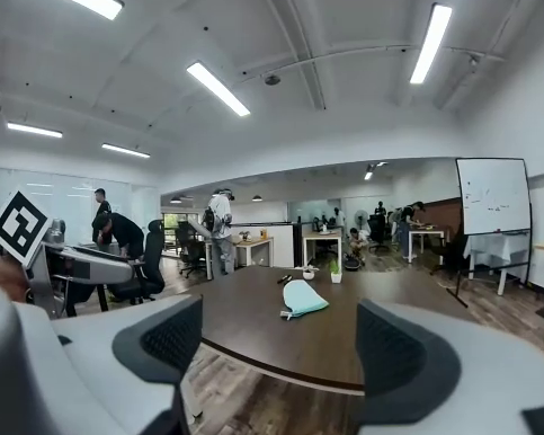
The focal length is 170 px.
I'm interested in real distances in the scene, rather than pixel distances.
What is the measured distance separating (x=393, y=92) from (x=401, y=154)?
4.123 ft

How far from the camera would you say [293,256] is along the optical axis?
3.319 meters

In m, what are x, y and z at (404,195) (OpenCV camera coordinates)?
(4.104, -0.677, 4.427)

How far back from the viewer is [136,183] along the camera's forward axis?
440.8 centimetres

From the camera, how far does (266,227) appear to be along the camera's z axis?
140.71 inches

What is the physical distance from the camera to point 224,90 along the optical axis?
6.181ft

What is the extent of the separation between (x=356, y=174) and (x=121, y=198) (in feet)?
23.856

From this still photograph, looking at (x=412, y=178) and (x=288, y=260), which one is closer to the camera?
(x=288, y=260)

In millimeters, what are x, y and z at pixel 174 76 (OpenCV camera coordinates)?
(-1736, -2481, 2233)

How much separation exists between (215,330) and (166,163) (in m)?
6.110

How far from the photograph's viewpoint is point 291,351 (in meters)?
0.377

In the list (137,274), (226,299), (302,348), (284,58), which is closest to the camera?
(302,348)

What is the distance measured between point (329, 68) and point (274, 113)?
5.559 feet

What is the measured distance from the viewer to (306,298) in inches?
25.88

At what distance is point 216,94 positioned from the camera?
1.924m

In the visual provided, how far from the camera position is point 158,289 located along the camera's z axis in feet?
5.343

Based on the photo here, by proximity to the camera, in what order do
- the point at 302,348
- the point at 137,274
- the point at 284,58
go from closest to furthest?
1. the point at 302,348
2. the point at 137,274
3. the point at 284,58

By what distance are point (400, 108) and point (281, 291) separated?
3.903 metres

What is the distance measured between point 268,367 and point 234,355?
0.102 meters

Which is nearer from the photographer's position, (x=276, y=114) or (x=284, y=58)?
(x=284, y=58)

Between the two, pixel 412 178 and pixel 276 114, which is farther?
pixel 412 178

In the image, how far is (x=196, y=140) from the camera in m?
4.473

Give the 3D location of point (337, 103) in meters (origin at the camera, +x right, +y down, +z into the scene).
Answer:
(1.339, -2.362, 2.979)
